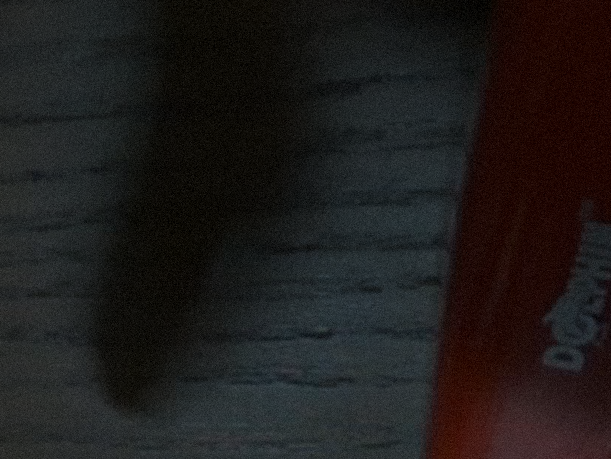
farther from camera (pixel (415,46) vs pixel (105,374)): pixel (105,374)
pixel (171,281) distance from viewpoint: 3.9 in
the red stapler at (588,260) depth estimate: 2.4 in
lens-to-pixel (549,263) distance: 2.4 in
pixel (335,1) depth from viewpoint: 3.1 in
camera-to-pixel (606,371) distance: 2.5 in
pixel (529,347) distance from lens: 2.6 in
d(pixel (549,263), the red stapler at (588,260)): 0.1 in
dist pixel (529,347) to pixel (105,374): 2.2 in
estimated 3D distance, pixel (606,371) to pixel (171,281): 1.9 in
